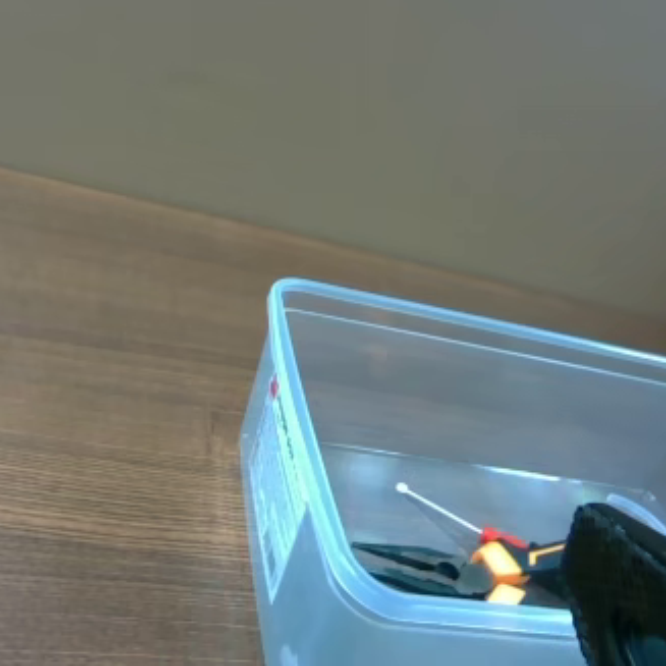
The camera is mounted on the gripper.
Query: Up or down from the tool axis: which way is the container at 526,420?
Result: down
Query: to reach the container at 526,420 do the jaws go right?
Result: yes
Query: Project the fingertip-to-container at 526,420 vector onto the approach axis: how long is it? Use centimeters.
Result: ~25.4 centimeters
